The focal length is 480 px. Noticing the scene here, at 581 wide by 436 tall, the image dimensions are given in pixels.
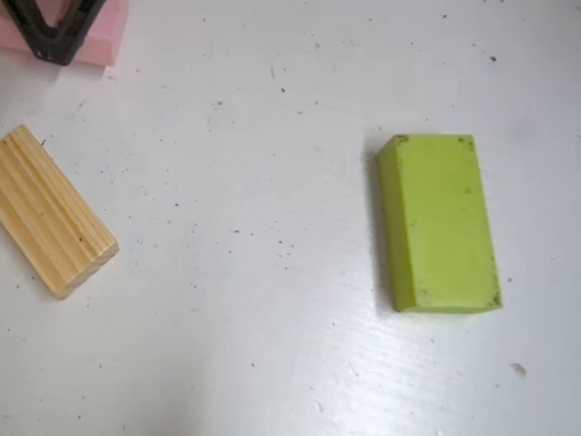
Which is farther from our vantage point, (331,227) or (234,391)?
(331,227)

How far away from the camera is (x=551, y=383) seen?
20.2 centimetres

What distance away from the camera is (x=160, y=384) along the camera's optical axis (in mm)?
164

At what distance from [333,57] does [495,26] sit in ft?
0.230

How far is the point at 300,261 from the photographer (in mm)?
190

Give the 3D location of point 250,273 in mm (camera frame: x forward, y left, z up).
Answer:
(184, 16, -20)

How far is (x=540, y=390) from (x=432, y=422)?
0.040 m

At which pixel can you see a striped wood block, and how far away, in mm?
[42,212], 156 mm

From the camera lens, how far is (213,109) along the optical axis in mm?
199

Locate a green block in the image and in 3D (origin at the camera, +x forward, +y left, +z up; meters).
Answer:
(439, 223), at (0.192, -0.048, -0.002)

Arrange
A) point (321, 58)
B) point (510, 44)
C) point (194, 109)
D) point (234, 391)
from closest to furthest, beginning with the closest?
1. point (234, 391)
2. point (194, 109)
3. point (321, 58)
4. point (510, 44)

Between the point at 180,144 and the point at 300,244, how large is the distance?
60 mm

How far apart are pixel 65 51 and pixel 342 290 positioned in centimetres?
13.7

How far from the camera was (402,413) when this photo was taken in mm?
185

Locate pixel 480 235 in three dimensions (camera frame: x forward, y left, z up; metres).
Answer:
(0.194, -0.061, -0.006)

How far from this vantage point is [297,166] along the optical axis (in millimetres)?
201

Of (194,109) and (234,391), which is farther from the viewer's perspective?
(194,109)

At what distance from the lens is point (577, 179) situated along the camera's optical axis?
0.230 metres

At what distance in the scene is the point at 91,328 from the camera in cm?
16.2
